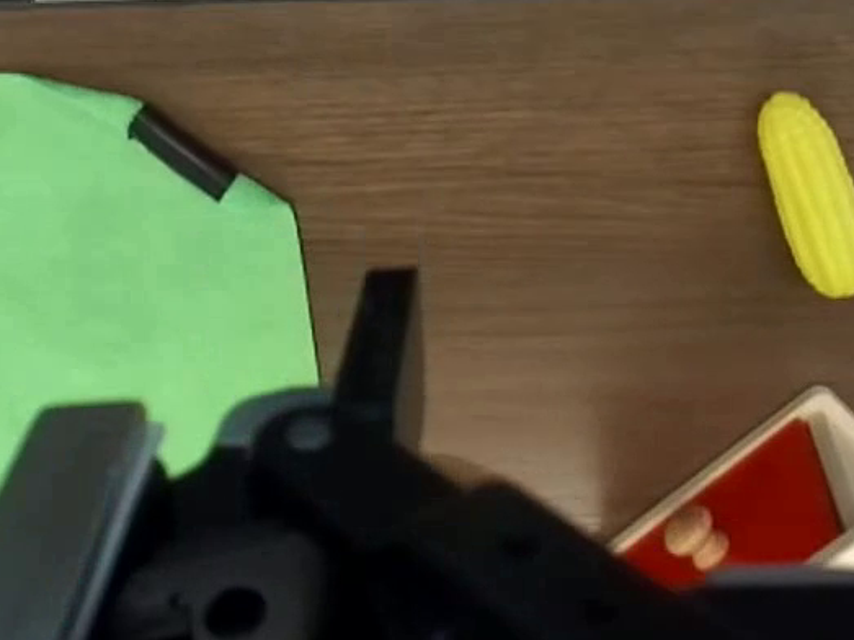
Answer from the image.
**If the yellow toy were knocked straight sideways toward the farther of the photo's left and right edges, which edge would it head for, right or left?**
left

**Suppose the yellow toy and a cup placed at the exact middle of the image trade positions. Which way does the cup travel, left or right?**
right

